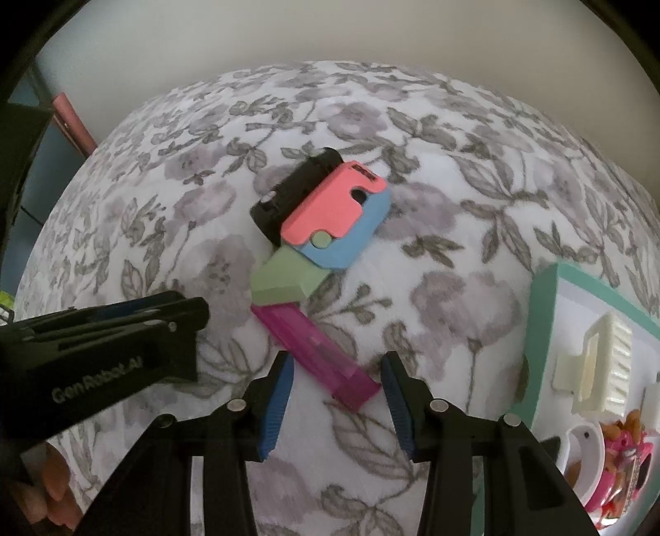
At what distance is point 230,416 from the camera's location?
69 mm

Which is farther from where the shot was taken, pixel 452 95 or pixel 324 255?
pixel 452 95

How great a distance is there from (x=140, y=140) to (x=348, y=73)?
0.360 meters

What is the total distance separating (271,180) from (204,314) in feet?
0.380

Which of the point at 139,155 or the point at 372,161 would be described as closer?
the point at 372,161

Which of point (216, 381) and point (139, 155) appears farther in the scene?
point (139, 155)

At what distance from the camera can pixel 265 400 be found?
7.9 cm

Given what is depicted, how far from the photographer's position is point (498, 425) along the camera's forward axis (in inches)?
2.42

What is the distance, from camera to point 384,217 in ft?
0.514

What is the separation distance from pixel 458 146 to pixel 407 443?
22.2 cm

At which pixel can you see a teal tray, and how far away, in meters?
[540,330], 0.100 meters

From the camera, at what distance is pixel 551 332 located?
3.50 inches

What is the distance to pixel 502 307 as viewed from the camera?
0.127m

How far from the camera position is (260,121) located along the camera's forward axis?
22.5cm

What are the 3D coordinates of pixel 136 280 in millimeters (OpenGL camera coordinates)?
(-166, 8, -165)

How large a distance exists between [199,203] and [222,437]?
0.192 meters

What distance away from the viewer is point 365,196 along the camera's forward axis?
14.5 centimetres

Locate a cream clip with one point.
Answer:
(598, 363)

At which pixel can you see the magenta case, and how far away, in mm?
(318, 355), 122 mm

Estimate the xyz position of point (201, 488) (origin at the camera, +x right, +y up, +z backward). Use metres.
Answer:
(-0.082, -0.123, -0.104)
